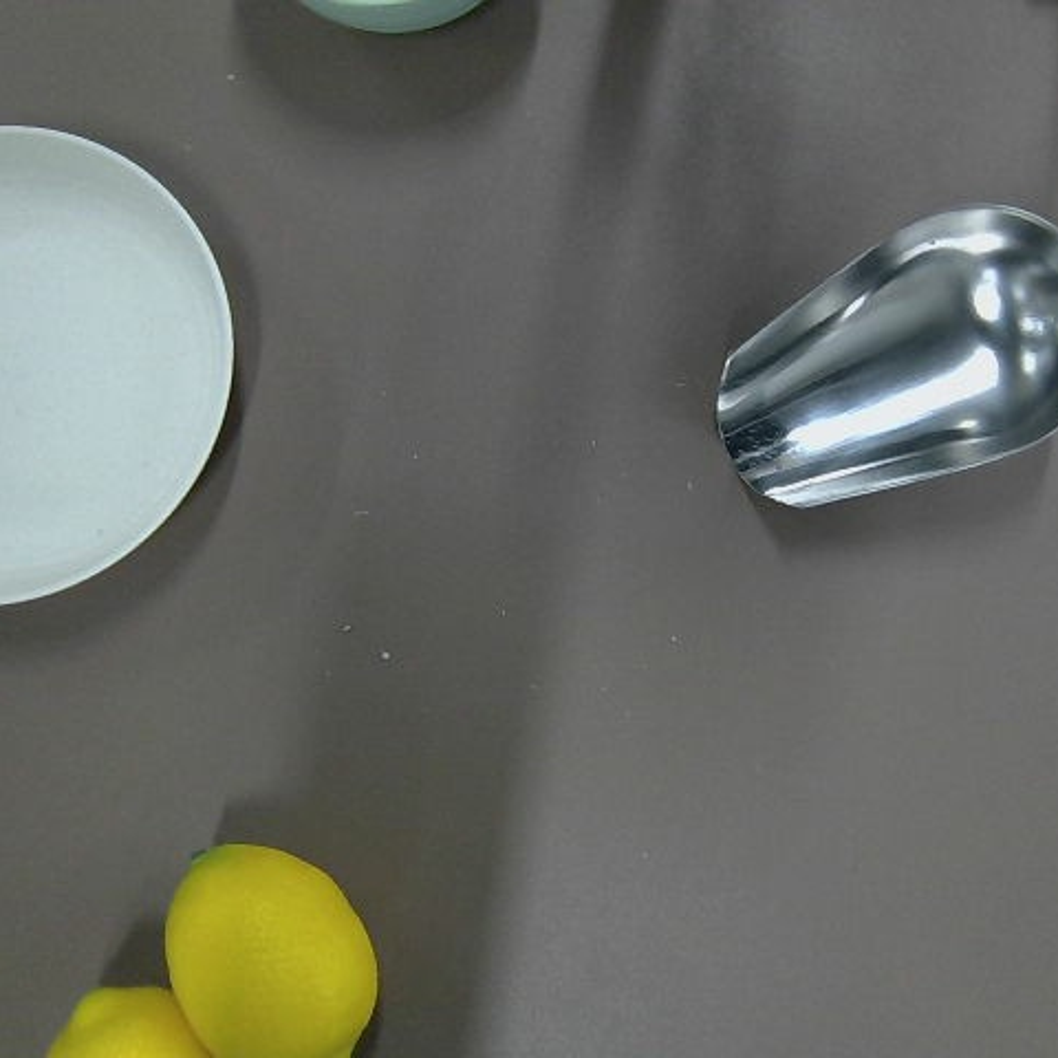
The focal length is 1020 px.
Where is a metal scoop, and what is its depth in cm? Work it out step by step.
Position in the image: (918, 358)
Edge pixels: (984, 207), (1051, 436)
Size in the image = √((1051 - 984)² + (436 - 207)²) = 239 px
Real size ≈ 9.0 cm
Distance = focal length × real size / size in the image = 1020 × 9.0 / 239 = 38.4 cm
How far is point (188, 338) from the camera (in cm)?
43.2
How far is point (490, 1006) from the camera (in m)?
0.40
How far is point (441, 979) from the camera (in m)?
0.40
